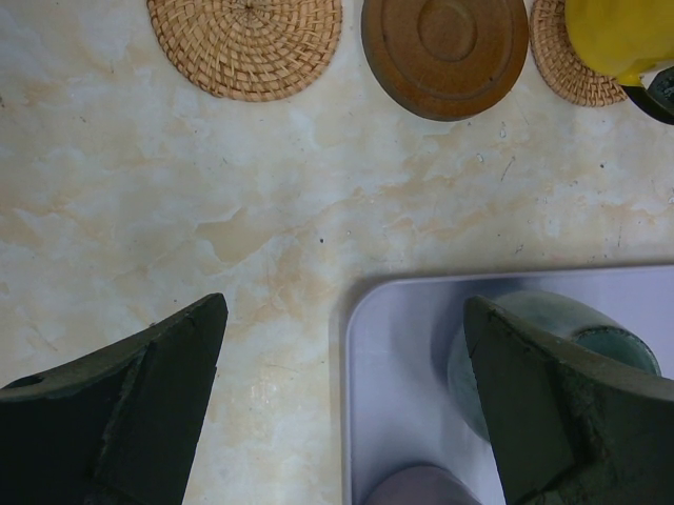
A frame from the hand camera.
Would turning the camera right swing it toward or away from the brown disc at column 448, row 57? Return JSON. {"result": "toward"}
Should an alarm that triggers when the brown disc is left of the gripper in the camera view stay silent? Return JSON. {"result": "yes"}
